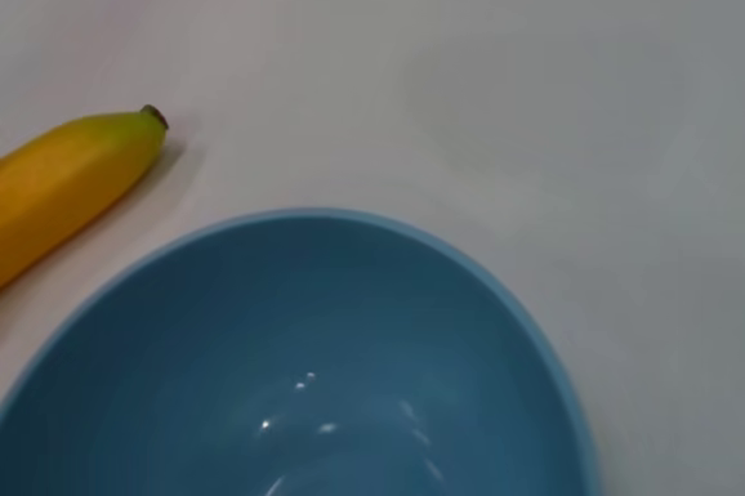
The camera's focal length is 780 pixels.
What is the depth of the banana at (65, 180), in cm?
29.2
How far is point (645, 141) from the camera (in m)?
0.279
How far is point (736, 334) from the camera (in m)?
0.238
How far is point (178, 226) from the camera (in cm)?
30.6
